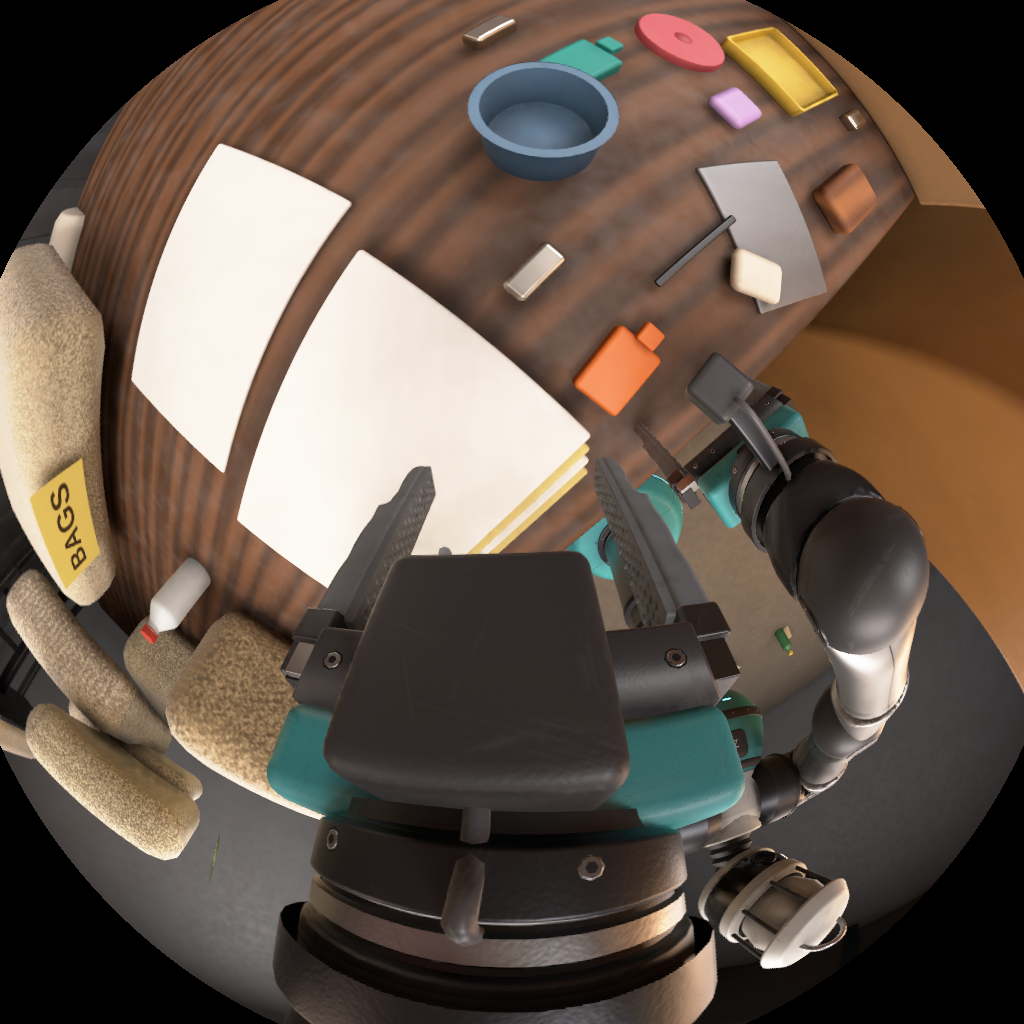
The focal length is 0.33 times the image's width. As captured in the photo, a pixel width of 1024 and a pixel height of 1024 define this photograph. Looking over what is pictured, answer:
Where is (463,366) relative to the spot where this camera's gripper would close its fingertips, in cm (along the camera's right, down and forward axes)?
(-4.0, -9.9, 8.6)

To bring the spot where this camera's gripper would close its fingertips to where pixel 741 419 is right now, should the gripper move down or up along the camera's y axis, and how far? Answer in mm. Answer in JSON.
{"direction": "up", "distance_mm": 24}

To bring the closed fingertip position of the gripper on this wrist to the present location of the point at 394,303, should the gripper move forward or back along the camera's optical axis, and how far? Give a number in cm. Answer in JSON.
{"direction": "forward", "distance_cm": 5.7}

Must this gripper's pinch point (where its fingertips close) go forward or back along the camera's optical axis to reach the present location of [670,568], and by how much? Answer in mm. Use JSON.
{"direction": "back", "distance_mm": 78}

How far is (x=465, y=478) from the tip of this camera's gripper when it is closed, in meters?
0.147

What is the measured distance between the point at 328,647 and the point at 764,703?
14.074 feet

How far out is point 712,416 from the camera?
0.421ft

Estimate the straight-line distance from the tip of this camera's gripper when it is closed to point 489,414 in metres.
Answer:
0.127

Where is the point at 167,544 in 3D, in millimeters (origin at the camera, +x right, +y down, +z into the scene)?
(-678, 64, 418)

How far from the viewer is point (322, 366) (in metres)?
0.250

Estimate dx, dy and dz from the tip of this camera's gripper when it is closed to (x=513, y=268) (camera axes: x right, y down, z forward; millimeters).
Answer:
(1, -188, 68)

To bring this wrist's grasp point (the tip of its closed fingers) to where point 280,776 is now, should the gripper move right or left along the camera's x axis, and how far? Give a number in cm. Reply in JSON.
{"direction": "left", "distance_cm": 3.9}

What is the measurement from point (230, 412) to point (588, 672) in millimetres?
445

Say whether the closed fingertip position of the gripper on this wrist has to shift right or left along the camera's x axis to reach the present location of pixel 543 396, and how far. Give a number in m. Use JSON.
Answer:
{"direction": "right", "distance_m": 0.025}

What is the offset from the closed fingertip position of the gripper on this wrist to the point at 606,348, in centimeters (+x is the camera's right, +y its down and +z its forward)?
(7.8, -11.8, 8.5)

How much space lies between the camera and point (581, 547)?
0.919 meters

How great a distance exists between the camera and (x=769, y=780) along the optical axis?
0.889ft

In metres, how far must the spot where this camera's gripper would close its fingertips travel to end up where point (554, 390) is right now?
0.161

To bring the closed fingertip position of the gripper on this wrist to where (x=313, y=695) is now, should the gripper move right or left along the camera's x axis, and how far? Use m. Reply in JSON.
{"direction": "left", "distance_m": 0.038}

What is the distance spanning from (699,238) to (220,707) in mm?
828
